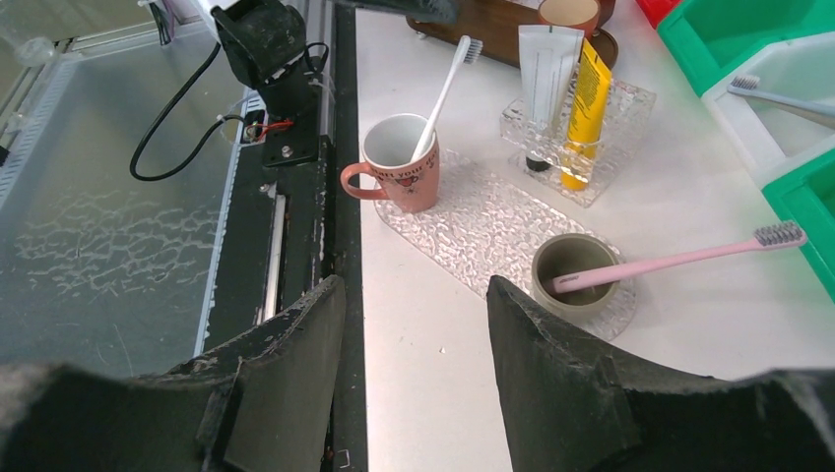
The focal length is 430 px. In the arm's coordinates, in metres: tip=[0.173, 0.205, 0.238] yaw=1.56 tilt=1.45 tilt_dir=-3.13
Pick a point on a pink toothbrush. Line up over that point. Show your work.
Pink toothbrush: at (778, 236)
Where the gripper would land: (474, 405)
Error right in the picture ≈ 0.184 m
Error up in the picture ≈ 0.058 m
Picture right, in the arm's axes = (cos(yaw), sin(yaw)) = (cos(1.56), sin(1.56)) = (0.011, 1.000)
Picture up, in the arm's axes = (-sin(yaw), cos(yaw)) = (-1.000, 0.011)
Move = error right * picture right + error up * picture up = 0.184 * (0.011, 1.000) + 0.058 * (-1.000, 0.011) = (-0.056, 0.185) m
New position = tip + move = (0.173, 0.205) + (-0.056, 0.185) = (0.117, 0.390) m
Distance to move = sqrt((-0.056)^2 + 0.185^2) = 0.193 m
Already lined up (within 0.02 m)? 0.193 >= 0.02, so no
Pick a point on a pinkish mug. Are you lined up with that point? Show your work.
Pinkish mug: at (407, 179)
Where the gripper would land: (474, 405)
Error right in the picture ≈ -0.041 m
Error up in the picture ≈ 0.180 m
Picture right, in the arm's axes = (cos(yaw), sin(yaw)) = (cos(1.56), sin(1.56)) = (0.011, 1.000)
Picture up, in the arm's axes = (-sin(yaw), cos(yaw)) = (-1.000, 0.011)
Move = error right * picture right + error up * picture up = -0.041 * (0.011, 1.000) + 0.180 * (-1.000, 0.011) = (-0.180, -0.039) m
New position = tip + move = (0.173, 0.205) + (-0.180, -0.039) = (-0.007, 0.166) m
Distance to move = sqrt((-0.180)^2 + (-0.039)^2) = 0.184 m
Lined up (within 0.02 m)? 0.184 >= 0.02, so no
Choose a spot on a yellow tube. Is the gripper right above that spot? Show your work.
Yellow tube: at (596, 74)
Where the gripper would land: (474, 405)
Error right in the picture ≈ 0.117 m
Error up in the picture ≈ 0.204 m
Picture right, in the arm's axes = (cos(yaw), sin(yaw)) = (cos(1.56), sin(1.56)) = (0.011, 1.000)
Picture up, in the arm's axes = (-sin(yaw), cos(yaw)) = (-1.000, 0.011)
Move = error right * picture right + error up * picture up = 0.117 * (0.011, 1.000) + 0.204 * (-1.000, 0.011) = (-0.203, 0.119) m
New position = tip + move = (0.173, 0.205) + (-0.203, 0.119) = (-0.030, 0.324) m
Distance to move = sqrt((-0.203)^2 + 0.119^2) = 0.235 m
Lined up (within 0.02 m)? 0.235 >= 0.02, so no
